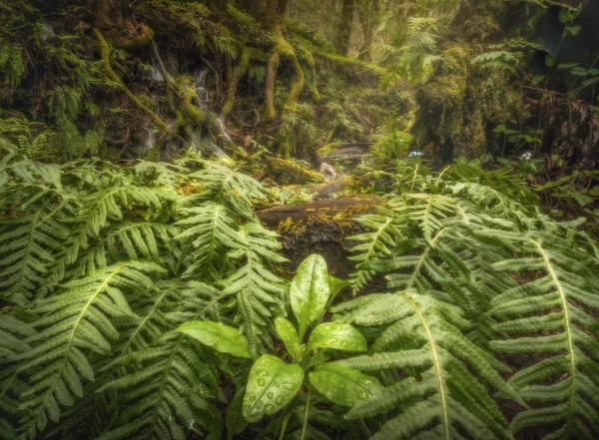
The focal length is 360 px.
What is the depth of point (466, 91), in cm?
211.2
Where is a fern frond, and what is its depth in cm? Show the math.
Location: (75, 339)
Edges: (21, 431), (125, 261)
Span in pixels = √((125 - 21)² + (431 - 261)²) = 199 px
Actual span ≈ 29.4 cm
Distance from the camera = focal length × actual span / span in pixels = 360 × 29.4 / 199 = 53.2 cm
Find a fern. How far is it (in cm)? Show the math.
Location: (256, 282)
Edges: (255, 223), (257, 350)
Span in pixels = √((257 - 255)² + (350 - 223)²) = 127 px
Actual span ≈ 22.7 cm
Distance from the camera = focal length × actual span / span in pixels = 360 × 22.7 / 127 = 64.3 cm
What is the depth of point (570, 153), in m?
1.812
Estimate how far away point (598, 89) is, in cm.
180.1
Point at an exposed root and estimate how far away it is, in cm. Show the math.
Location: (124, 87)
Edges: (94, 29), (167, 134)
Span in pixels = √((167 - 94)² + (134 - 29)²) = 128 px
Actual span ≈ 71.4 cm
Distance from the camera = focal length × actual span / span in pixels = 360 × 71.4 / 128 = 200.8 cm
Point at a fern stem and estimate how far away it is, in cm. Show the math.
Location: (565, 322)
Edges: (535, 240), (569, 424)
Span in pixels = √((569 - 535)² + (424 - 240)²) = 187 px
Actual span ≈ 28.3 cm
Distance from the camera = focal length × actual span / span in pixels = 360 × 28.3 / 187 = 54.5 cm
